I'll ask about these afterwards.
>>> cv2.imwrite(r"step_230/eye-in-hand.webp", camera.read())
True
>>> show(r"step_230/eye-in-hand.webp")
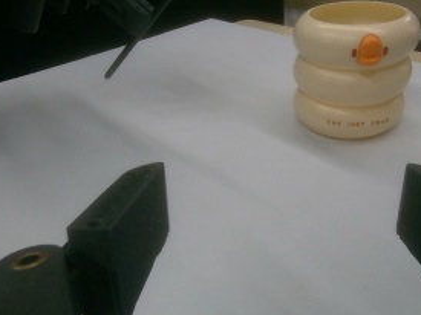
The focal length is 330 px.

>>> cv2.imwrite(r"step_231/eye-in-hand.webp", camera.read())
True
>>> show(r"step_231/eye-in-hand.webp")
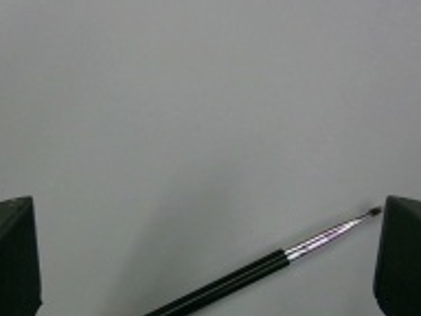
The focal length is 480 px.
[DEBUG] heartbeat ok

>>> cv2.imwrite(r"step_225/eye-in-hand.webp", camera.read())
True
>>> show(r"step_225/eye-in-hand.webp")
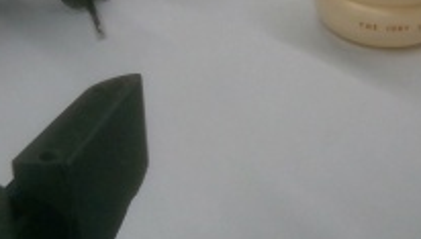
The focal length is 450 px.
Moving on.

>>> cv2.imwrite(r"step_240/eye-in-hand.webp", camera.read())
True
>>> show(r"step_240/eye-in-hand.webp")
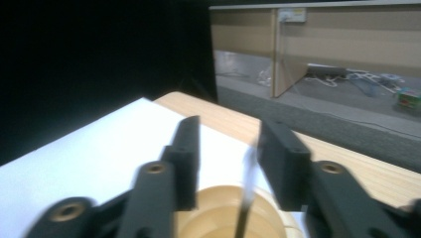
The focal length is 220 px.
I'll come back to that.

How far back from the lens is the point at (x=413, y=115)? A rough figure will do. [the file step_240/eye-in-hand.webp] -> roughly 1394 millimeters
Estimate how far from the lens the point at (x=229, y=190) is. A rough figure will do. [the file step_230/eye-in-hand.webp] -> roughly 262 millimeters
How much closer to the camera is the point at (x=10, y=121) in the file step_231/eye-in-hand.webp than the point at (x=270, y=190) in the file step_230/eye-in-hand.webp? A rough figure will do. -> 90 millimeters
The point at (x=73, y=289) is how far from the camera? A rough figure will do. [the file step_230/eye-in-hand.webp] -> roughly 68 millimeters
